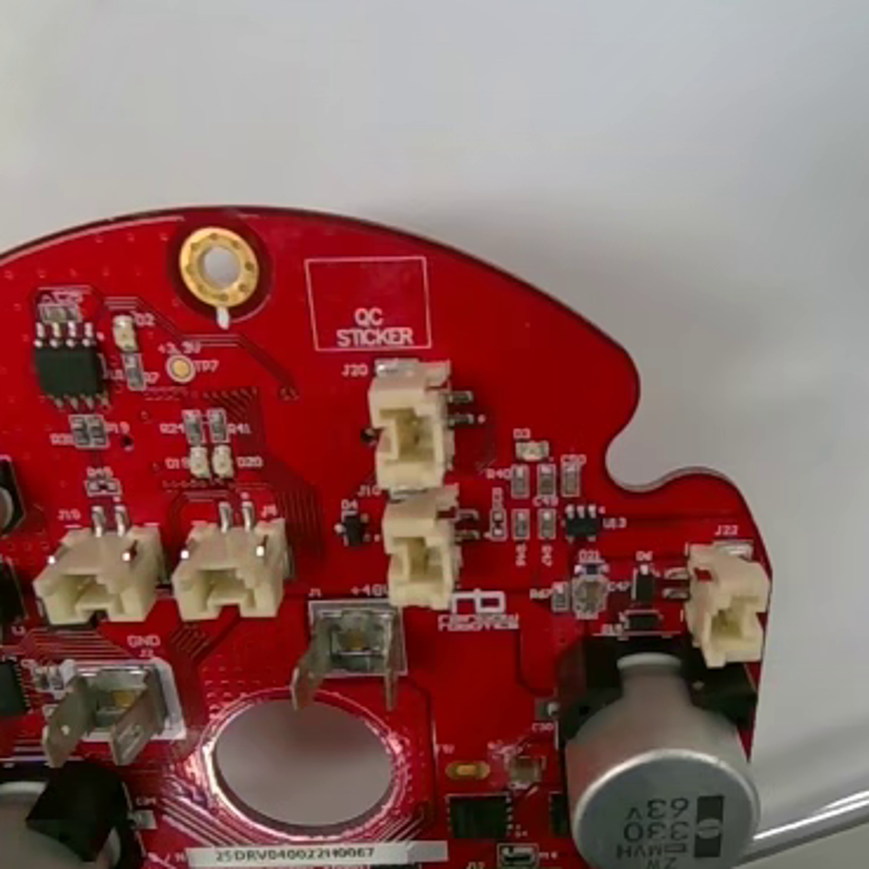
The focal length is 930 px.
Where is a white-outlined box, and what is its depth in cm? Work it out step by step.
Location: (370, 304)
Opposite edges: (310, 308), (430, 304)
Size in the image = sqrt((430 - 310)**2 + (308 - 304)**2) = 120 px
Physical size ~ 1.1 cm
Depth = focal length * physical size / size in the image = 930 * 1.1 / 120 = 8.5 cm
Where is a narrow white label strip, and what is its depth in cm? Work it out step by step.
Location: (314, 856)
Opposite edges: (187, 862), (446, 855)
Size in the image = sqrt((446 - 187)**2 + (862 - 855)**2) = 259 px
Physical size ~ 3.1 cm
Depth = focal length * physical size / size in the image = 930 * 3.1 / 259 = 11.1 cm
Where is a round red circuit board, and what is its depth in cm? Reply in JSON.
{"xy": [337, 599], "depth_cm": 9.8}
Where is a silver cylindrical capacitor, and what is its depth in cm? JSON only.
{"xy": [665, 790], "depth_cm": 9.0}
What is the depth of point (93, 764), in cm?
10.4
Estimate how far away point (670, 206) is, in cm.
10.3
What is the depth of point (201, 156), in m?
0.10
